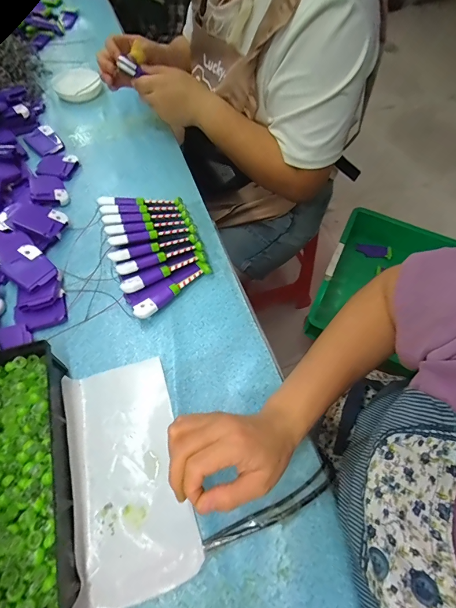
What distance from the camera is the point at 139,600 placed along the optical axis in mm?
290

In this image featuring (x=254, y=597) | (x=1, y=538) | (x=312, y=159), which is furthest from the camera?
(x=312, y=159)

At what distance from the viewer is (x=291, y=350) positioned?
1.824m

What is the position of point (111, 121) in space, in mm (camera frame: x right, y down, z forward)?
(-222, -348, 627)

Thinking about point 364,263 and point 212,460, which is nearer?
point 212,460

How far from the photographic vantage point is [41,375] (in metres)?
0.340

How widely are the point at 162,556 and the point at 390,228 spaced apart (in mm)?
816

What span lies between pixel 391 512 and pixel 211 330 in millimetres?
263

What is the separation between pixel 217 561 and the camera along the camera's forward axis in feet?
1.008

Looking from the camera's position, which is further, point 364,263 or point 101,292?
point 364,263

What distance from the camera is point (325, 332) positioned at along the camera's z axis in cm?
37.8

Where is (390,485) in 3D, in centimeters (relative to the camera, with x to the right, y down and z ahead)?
(11.6, 12.9, 23.4)

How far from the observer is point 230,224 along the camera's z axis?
29.46 inches

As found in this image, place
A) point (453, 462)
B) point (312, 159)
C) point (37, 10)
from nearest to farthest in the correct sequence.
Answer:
point (453, 462)
point (312, 159)
point (37, 10)

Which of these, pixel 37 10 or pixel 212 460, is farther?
pixel 37 10

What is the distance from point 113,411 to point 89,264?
0.207 metres

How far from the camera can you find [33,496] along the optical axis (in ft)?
0.962

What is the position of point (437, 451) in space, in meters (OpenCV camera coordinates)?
(0.134, 0.094, 0.209)

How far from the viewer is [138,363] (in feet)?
1.298

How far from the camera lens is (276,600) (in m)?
0.296

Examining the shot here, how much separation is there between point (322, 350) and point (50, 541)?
308mm

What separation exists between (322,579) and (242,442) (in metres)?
0.159

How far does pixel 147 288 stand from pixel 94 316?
79mm
